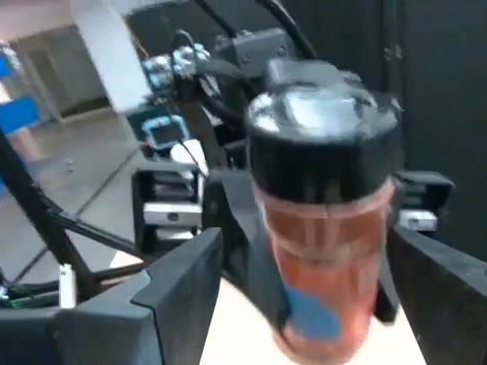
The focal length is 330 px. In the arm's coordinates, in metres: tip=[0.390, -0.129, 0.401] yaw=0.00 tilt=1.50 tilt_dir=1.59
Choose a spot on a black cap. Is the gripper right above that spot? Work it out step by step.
Black cap: pixel (324, 136)
Spot straight below the gripper: (304, 239)
Offset right in the picture ≈ 0.011 m
Offset up in the picture ≈ -0.011 m, after correcting for the viewing angle (in raw pixels, the point is above the landing spot)
Picture right, in the arm's axes = (cos(yaw), sin(yaw)) = (cos(0.00), sin(0.00)) = (1.000, 0.000)
Picture up, in the arm's axes = (-sin(yaw), cos(yaw)) = (0.000, 1.000)
Move = offset right · picture right + offset up · picture up = 0.011 · (1.000, 0.000) + (-0.011) · (0.000, 1.000) = (0.011, -0.011) m
Goal = tip + move = (0.390, -0.129) + (0.011, -0.011) = (0.401, -0.140) m
Length of the move = √(0.011² + (-0.011)²) = 0.016 m
Lined up (within 0.02 m)? 0.016 < 0.02, so yes
